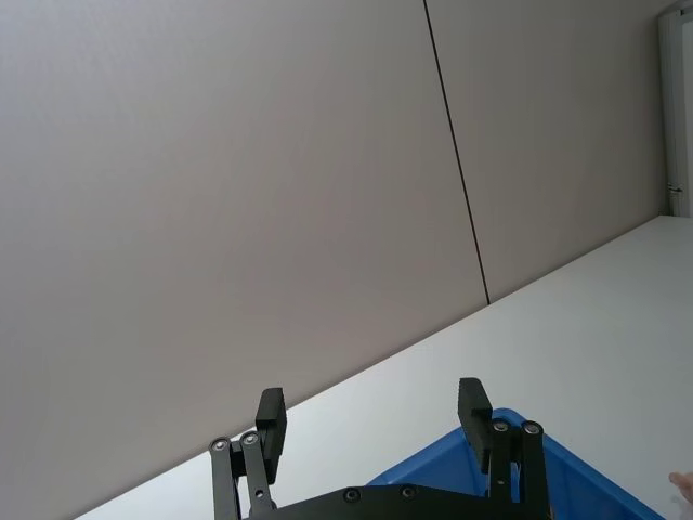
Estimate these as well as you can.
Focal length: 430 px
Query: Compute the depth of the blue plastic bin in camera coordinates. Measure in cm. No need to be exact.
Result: 30 centimeters
